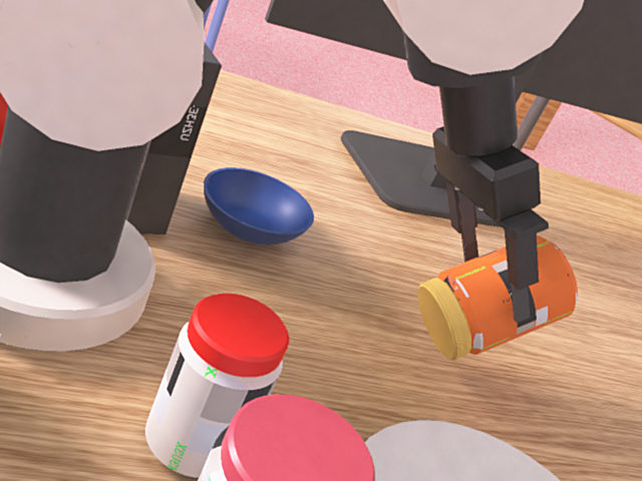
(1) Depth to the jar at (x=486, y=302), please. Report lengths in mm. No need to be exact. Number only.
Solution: 564
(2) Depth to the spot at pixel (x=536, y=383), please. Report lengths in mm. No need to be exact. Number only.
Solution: 666
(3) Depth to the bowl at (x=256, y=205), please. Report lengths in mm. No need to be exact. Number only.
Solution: 724
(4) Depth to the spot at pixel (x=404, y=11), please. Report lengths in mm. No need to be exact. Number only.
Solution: 411
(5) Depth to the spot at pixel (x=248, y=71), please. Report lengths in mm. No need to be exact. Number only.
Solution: 2805
